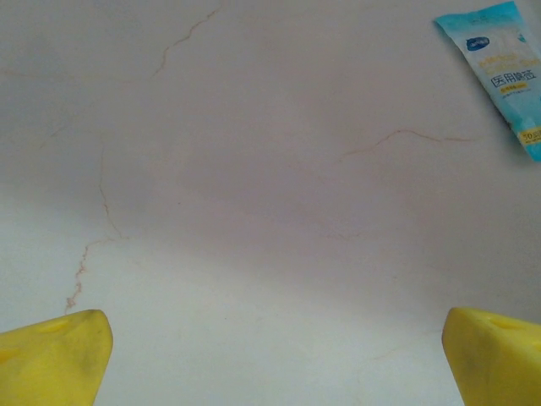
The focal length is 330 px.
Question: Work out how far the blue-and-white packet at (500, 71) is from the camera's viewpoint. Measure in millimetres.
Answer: Approx. 313 mm.

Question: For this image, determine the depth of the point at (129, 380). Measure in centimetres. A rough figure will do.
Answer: Approx. 22 cm.

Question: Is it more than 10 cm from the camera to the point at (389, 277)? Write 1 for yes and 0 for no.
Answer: 1

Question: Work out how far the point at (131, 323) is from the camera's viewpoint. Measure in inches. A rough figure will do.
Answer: Approx. 9 in.

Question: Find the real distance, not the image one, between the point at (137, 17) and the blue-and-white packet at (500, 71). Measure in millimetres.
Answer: Approx. 350 mm.

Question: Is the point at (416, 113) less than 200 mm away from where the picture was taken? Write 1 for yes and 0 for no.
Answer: 0

